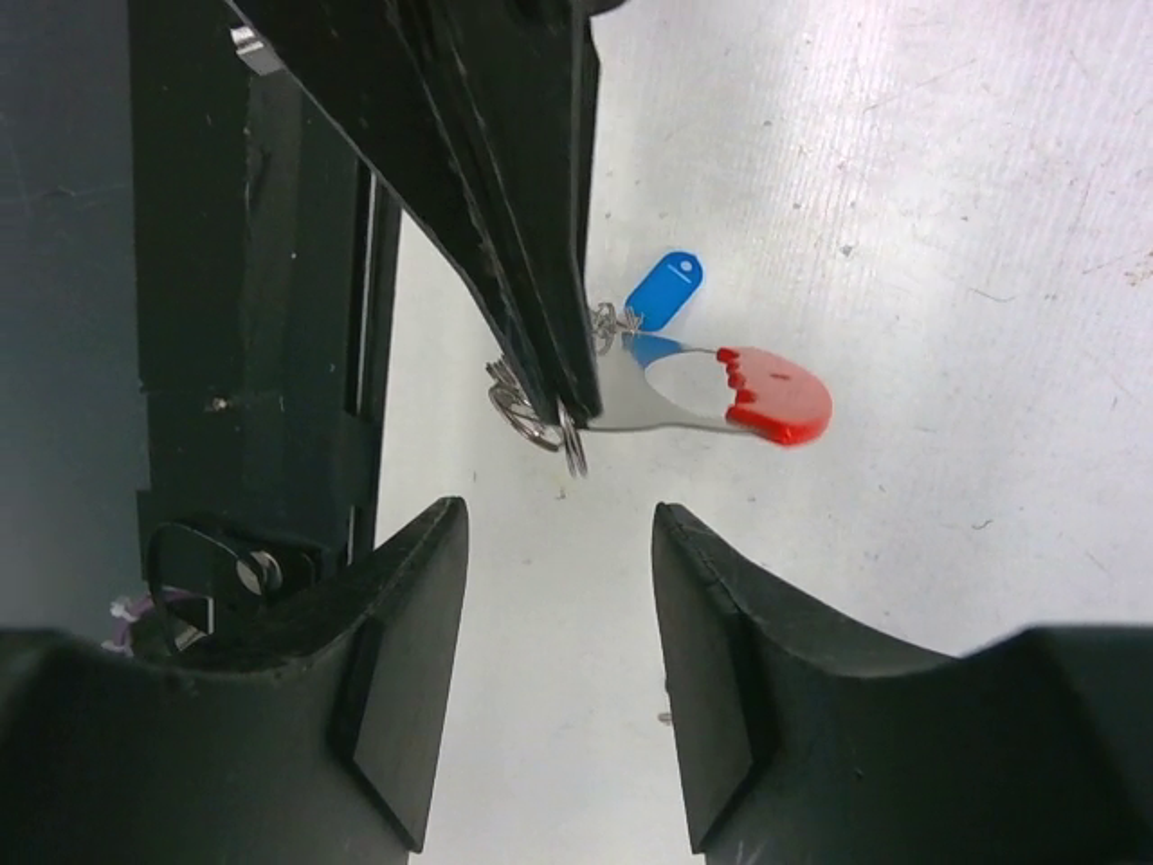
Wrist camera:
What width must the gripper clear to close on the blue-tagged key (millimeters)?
about 23 mm
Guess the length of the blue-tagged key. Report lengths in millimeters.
about 39 mm
